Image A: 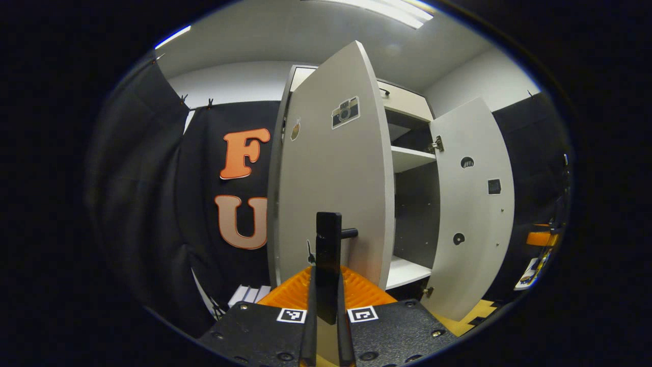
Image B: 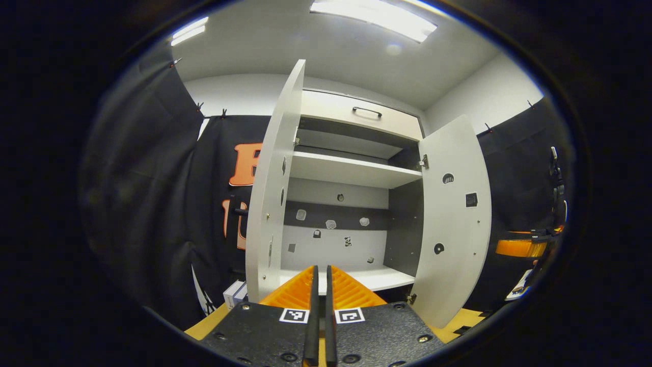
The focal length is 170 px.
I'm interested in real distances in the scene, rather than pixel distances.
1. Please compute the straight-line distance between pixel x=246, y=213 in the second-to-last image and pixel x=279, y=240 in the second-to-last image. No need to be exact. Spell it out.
Fifty-two centimetres
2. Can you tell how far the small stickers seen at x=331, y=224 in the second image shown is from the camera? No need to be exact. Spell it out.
Seventy centimetres
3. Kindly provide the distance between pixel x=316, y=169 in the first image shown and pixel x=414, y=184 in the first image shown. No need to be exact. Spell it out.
Fifty-one centimetres
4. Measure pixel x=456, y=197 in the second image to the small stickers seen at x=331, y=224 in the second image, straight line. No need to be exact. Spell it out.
Fifty-one centimetres
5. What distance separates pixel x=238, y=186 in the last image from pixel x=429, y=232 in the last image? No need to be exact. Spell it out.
Ninety-three centimetres
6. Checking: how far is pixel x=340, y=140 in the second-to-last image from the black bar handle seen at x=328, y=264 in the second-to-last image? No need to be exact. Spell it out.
Fourteen centimetres
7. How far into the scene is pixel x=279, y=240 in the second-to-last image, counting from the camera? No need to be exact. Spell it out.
Thirty centimetres
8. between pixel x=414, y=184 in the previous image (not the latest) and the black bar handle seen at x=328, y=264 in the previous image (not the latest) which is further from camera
Pixel x=414, y=184 in the previous image (not the latest)
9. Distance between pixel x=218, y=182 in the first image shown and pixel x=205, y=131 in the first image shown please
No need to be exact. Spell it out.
Thirty-nine centimetres
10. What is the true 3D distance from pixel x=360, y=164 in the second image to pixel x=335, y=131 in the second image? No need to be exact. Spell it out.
Nineteen centimetres
